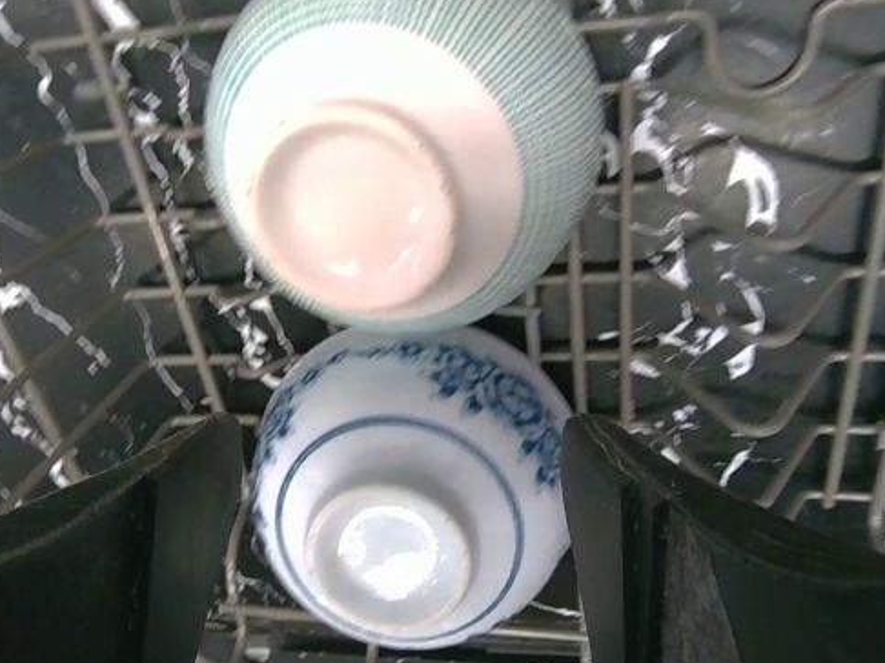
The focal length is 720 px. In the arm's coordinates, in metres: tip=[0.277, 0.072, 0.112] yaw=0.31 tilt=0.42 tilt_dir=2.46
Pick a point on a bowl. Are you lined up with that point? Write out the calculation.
Bowl: pixel (405, 112)
Where the gripper would land: (448, 317)
Gap right in the picture ≈ -0.009 m
Gap up in the picture ≈ 0.055 m
Picture right, in the arm's axes = (cos(yaw), sin(yaw)) = (cos(0.31), sin(0.31)) = (0.952, 0.305)
Picture up, in the arm's axes = (-sin(yaw), cos(yaw)) = (-0.305, 0.952)
Move = gap right · picture right + gap up · picture up = -0.009 · (0.952, 0.305) + 0.055 · (-0.305, 0.952) = (-0.025, 0.050) m
Goal = tip + move = (0.277, 0.072) + (-0.025, 0.050) = (0.252, 0.122) m
Length of the move = √((-0.025)² + 0.050²) = 0.056 m
Lined up (within 0.02 m)? 0.056 ≥ 0.02, so no
